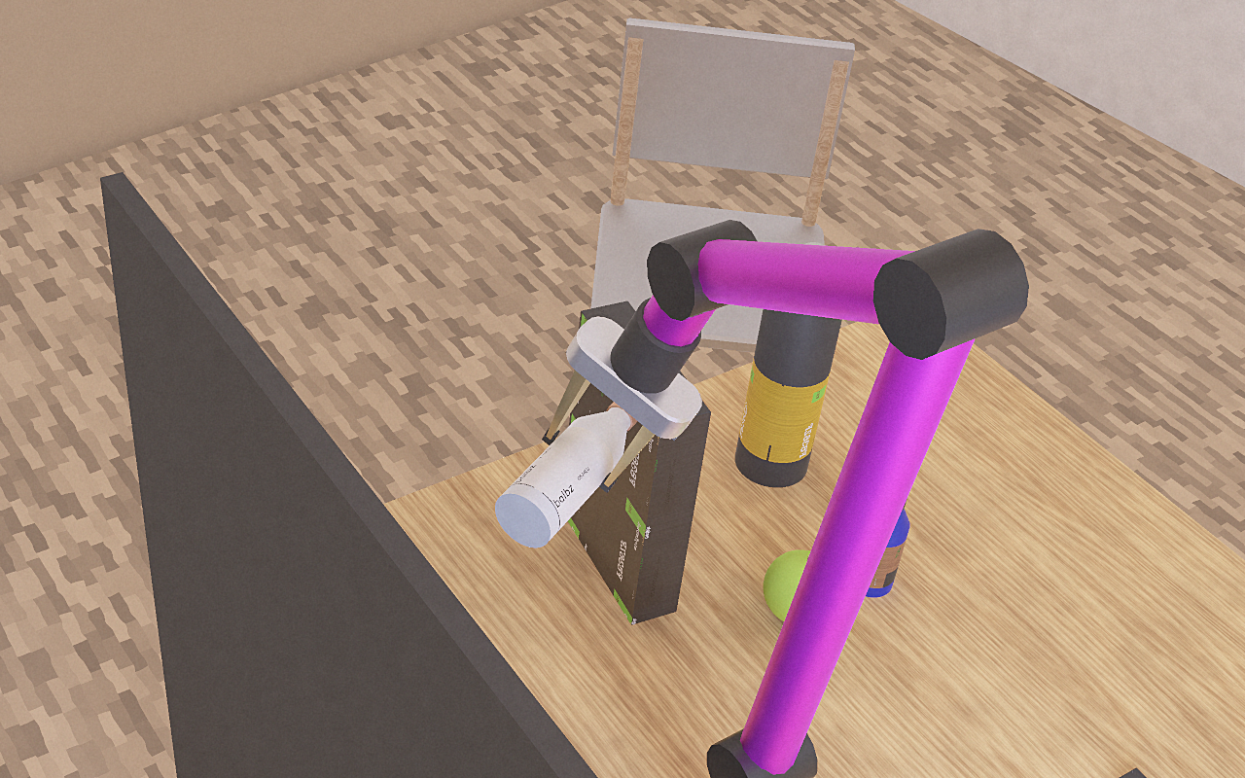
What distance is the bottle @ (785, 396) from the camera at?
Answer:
The range from the camera to the bottle @ (785, 396) is 1.84 m.
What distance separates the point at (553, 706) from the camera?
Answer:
The camera sees the point at (553, 706) at a depth of 1.65 m.
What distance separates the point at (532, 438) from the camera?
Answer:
The point at (532, 438) is at a depth of 3.37 m.
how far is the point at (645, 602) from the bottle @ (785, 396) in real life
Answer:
From the bottle @ (785, 396) to the point at (645, 602) it is 0.29 m.
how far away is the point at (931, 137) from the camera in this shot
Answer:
The estimated depth of the point at (931, 137) from the camera is 4.45 m.
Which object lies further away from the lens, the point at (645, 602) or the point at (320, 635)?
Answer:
Given the point at (645, 602) and the point at (320, 635), the farther one from the lens is the point at (645, 602).
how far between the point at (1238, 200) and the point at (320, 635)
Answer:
The point at (320, 635) lies at a distance from the point at (1238, 200) of about 3.66 m.
